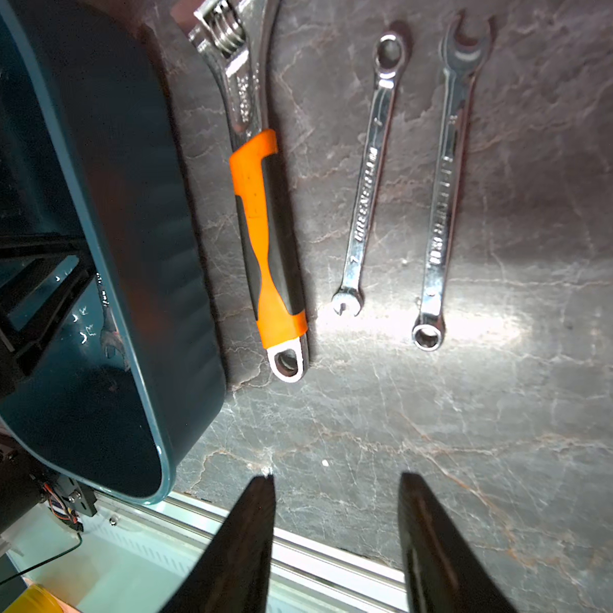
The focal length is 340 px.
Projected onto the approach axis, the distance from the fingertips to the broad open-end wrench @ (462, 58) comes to 7.9cm.
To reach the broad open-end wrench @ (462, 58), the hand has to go right.
